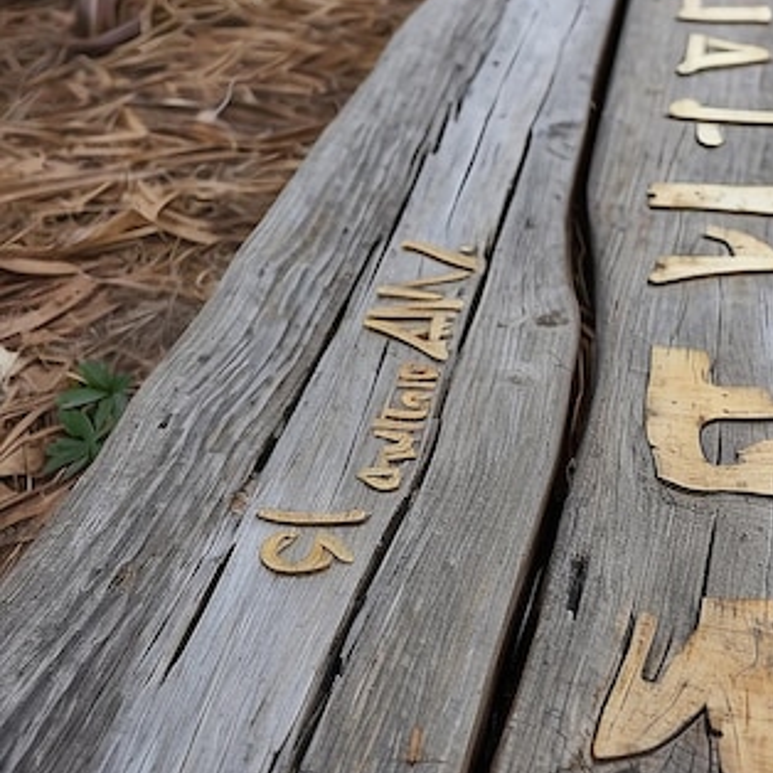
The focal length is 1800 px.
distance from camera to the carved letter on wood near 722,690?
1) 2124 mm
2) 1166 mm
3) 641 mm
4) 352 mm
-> 3
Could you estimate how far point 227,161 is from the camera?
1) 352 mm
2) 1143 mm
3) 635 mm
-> 2
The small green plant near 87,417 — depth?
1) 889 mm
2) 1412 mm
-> 1
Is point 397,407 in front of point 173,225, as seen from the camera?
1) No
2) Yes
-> 2
